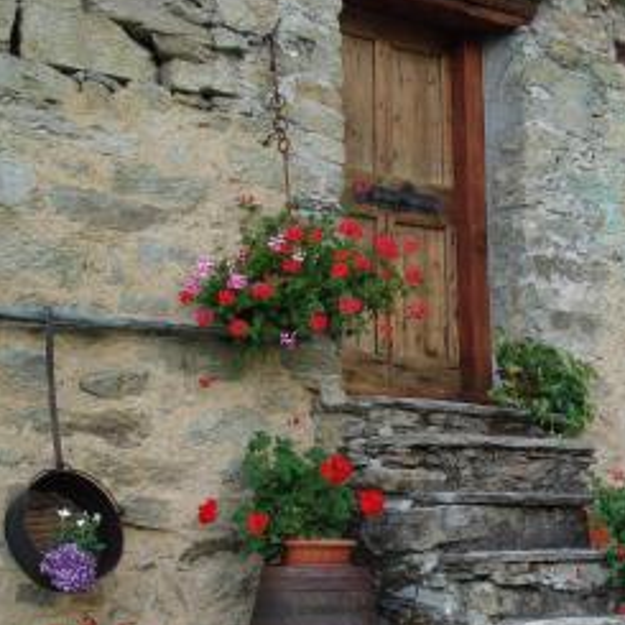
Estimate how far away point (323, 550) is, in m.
5.99
